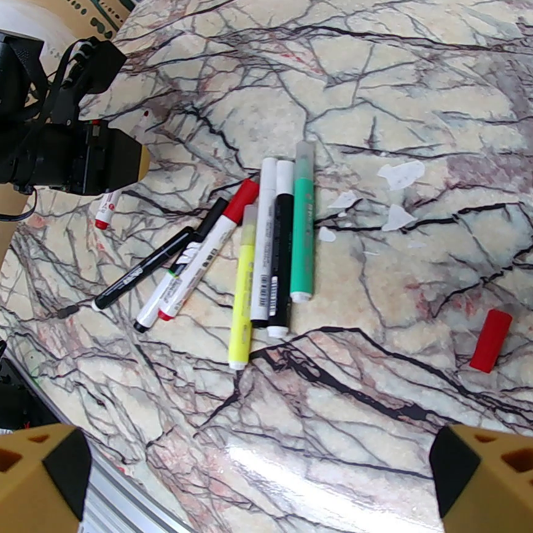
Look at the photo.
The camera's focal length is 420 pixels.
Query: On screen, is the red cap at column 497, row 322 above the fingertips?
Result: Yes.
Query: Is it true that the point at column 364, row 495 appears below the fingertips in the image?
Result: Yes.
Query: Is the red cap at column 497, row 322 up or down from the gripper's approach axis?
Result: Down.
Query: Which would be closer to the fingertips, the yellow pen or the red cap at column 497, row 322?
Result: The red cap.
